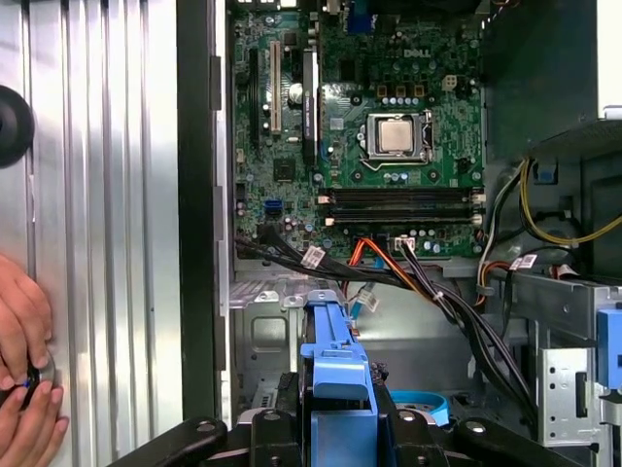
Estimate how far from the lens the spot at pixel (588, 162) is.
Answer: Depth: 37.9 cm.
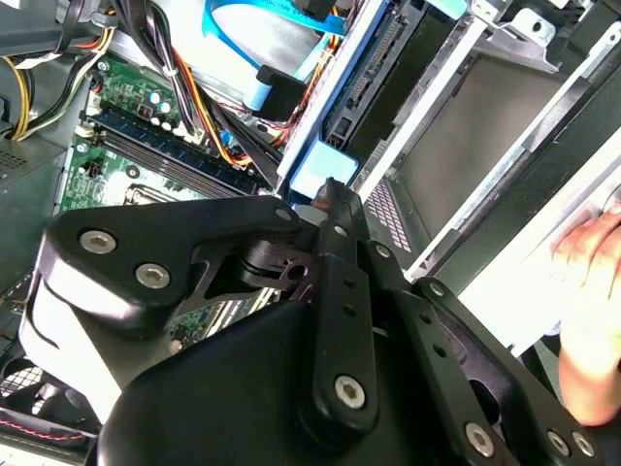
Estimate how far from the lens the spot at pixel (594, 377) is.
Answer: Depth: 43.8 cm.
